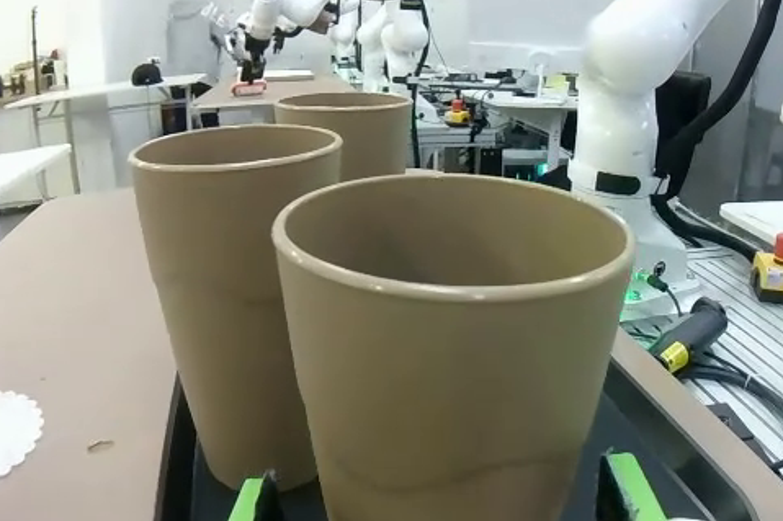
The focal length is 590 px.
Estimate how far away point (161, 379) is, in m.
0.34
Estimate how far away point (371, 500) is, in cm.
13.4
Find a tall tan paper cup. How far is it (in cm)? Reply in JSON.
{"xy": [455, 301], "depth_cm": 10.4}
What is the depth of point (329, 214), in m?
0.16
